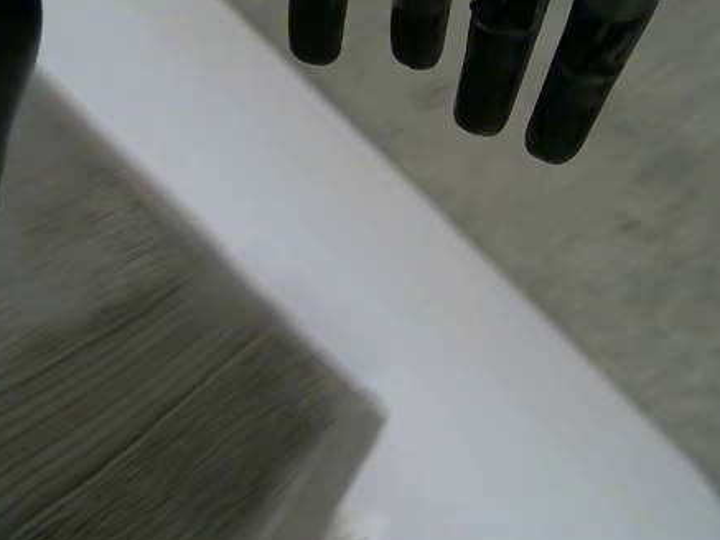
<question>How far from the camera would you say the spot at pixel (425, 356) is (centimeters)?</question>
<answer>39.7 centimeters.</answer>
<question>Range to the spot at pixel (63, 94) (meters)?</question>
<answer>0.335 meters.</answer>
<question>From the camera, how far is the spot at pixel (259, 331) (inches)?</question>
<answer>12.1 inches.</answer>
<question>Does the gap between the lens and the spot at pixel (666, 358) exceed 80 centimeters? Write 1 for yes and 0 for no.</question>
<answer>0</answer>
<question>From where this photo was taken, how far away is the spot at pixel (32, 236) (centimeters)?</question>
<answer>25.1 centimeters.</answer>
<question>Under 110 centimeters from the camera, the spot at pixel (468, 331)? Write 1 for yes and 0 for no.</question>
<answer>1</answer>
